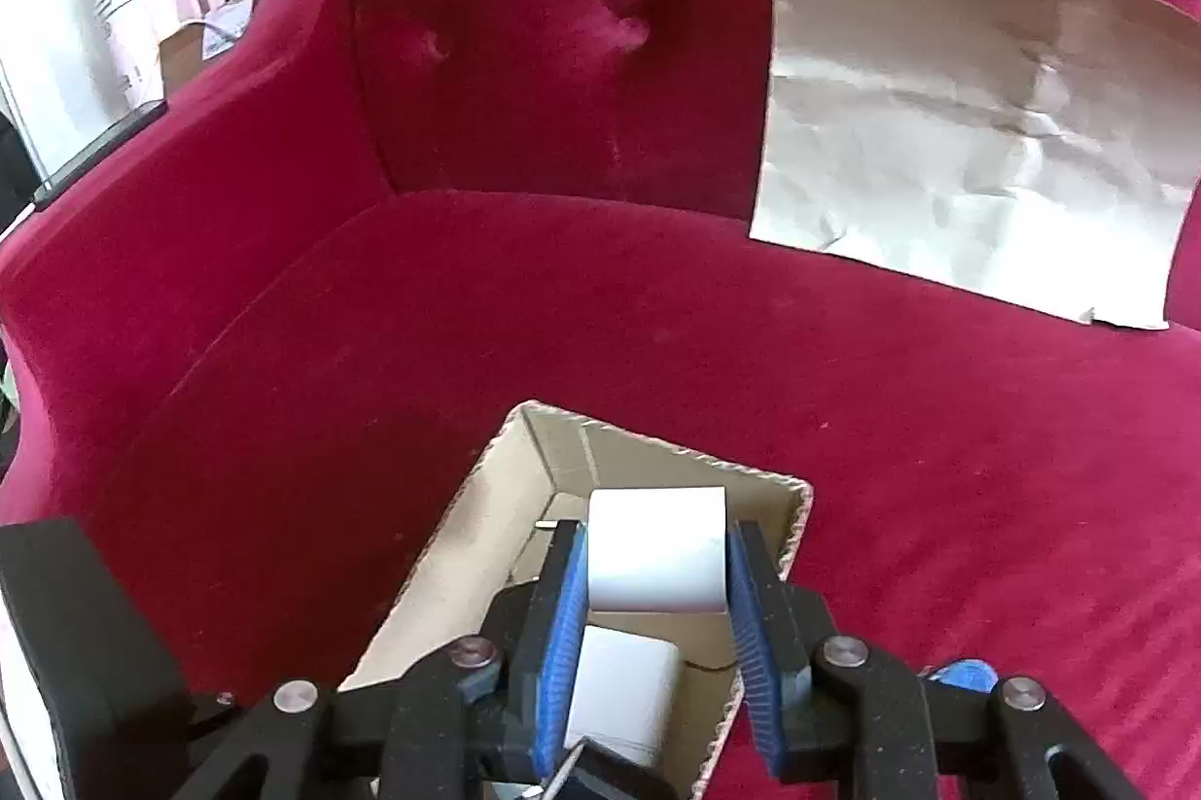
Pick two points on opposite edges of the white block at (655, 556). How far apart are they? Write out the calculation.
Physical size ~ 2.6 cm
Edge pixels: (655, 489), (655, 612)
Size in pixels = 612 - 489 = 123 px
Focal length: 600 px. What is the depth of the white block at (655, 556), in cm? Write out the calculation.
Depth = focal length * physical size / size in pixels = 600 * 2.6 / 123 = 12.7 cm
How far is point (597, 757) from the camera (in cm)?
16.2
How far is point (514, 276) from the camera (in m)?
0.406
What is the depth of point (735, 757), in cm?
20.3
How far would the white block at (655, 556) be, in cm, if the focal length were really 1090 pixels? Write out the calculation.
Depth = focal length * physical size / size in pixels = 1090 * 2.6 / 123 = 23.0 cm
